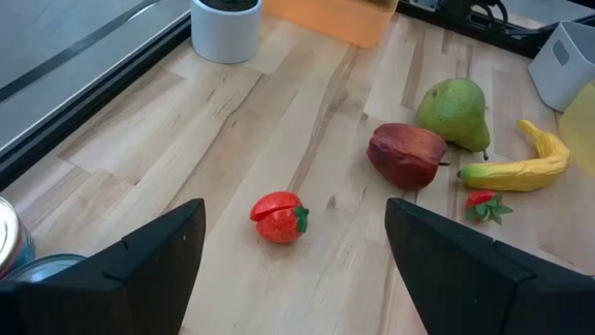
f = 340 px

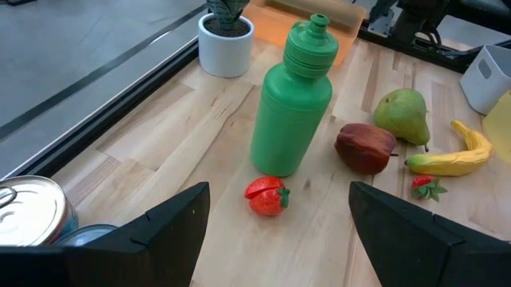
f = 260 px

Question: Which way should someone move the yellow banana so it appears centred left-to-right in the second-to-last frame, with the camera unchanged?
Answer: left

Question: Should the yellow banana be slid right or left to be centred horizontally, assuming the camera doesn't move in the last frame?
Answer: left

